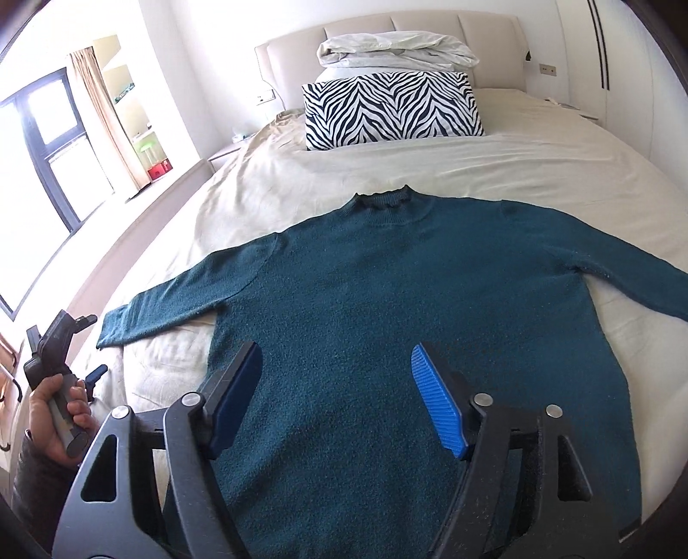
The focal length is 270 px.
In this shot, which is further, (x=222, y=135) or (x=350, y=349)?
(x=222, y=135)

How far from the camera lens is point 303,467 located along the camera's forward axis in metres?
0.212

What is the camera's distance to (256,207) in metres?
0.610

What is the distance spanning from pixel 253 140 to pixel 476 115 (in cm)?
104.1

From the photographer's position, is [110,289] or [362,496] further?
[110,289]

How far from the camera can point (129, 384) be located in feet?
1.050

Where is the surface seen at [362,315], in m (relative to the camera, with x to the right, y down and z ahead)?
(0.033, 0.045, 0.325)

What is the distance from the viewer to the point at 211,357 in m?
0.331

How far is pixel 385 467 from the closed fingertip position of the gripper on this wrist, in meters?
0.159

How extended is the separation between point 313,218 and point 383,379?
1.076ft

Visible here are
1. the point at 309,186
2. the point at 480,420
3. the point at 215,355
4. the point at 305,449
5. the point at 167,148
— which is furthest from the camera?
the point at 167,148

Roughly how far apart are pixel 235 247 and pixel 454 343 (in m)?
0.416

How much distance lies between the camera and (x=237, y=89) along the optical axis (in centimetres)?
165.7

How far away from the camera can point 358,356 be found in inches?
11.36

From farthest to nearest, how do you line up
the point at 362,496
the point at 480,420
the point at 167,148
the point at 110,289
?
the point at 167,148 → the point at 110,289 → the point at 362,496 → the point at 480,420

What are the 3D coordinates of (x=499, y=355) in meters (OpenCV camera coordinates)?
(0.175, 0.081, 0.236)

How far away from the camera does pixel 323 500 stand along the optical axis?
18.4 centimetres

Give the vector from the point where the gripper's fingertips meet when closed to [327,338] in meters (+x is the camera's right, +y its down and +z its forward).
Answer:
(-0.011, 0.035, 0.189)

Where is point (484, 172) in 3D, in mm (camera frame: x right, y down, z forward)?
(310, -223, 456)

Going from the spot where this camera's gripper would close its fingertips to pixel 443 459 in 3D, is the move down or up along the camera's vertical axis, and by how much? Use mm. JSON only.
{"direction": "down", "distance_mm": 128}

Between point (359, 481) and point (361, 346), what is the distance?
0.496ft

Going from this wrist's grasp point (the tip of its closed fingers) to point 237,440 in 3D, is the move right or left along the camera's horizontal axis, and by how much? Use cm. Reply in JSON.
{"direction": "left", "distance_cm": 11.3}

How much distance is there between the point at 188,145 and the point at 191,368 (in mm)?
2137

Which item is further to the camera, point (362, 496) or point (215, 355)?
point (215, 355)

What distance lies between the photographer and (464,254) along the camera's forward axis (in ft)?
1.123

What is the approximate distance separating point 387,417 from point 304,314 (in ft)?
0.578

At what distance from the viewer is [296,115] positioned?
4.870 feet
